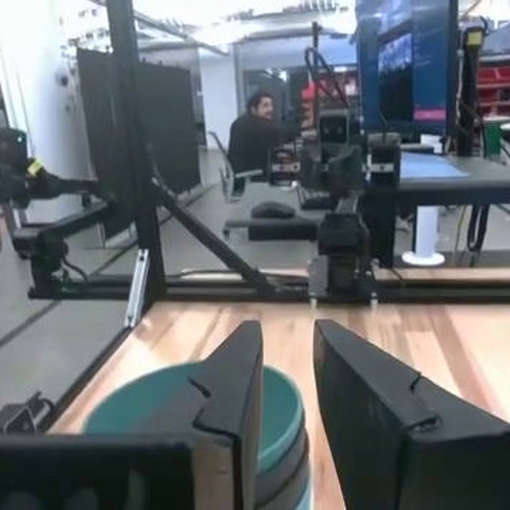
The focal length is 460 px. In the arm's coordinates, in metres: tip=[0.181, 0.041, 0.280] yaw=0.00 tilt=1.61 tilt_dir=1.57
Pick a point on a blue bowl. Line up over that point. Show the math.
Blue bowl: pixel (135, 398)
Where the gripper would land: below the picture
Error right in the picture ≈ -0.098 m
Error up in the picture ≈ 0.207 m
Picture right, in the arm's axes = (cos(yaw), sin(yaw)) = (cos(0.00), sin(0.00)) = (1.000, 0.000)
Picture up, in the arm's axes = (-sin(yaw), cos(yaw)) = (0.000, 1.000)
Move = error right × picture right + error up × picture up = -0.098 × (1.000, 0.000) + 0.207 × (0.000, 1.000) = (-0.098, 0.207) m
New position = tip + move = (0.181, 0.041) + (-0.098, 0.207) = (0.083, 0.248) m
Distance to move = √((-0.098)² + 0.207²) = 0.229 m
Lined up to begin with (within 0.02 m)? 0.229 ≥ 0.02, so no
